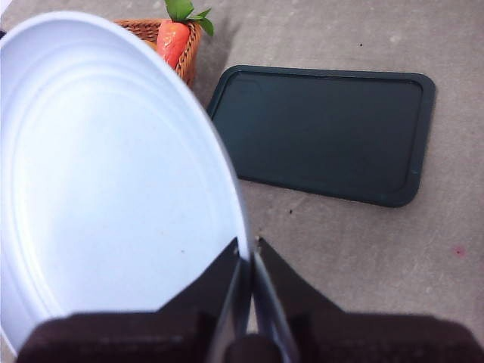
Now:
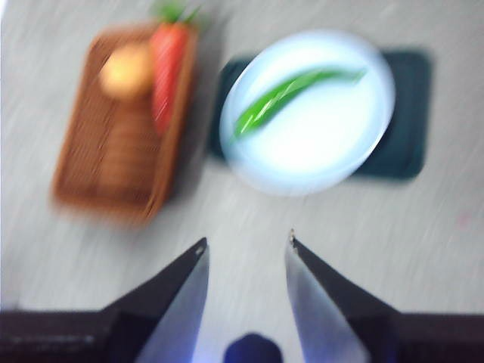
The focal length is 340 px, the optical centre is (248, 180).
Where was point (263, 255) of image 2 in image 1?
hidden
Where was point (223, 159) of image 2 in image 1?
hidden
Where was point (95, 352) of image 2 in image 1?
on the gripper
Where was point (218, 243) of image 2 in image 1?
hidden
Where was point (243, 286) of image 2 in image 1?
hidden
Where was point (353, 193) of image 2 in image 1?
[342, 210]
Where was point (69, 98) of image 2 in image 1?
hidden
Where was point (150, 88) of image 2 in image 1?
hidden
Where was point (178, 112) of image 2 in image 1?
hidden
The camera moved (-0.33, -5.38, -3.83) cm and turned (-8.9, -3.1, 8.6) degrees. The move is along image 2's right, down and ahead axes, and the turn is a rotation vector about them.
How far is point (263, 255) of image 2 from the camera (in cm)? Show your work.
Same point in image 1: hidden, so can't triangulate
Estimated depth ≈ 41.1 cm
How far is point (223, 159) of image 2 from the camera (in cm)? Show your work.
Same point in image 1: hidden, so can't triangulate
Estimated depth ≈ 46.0 cm
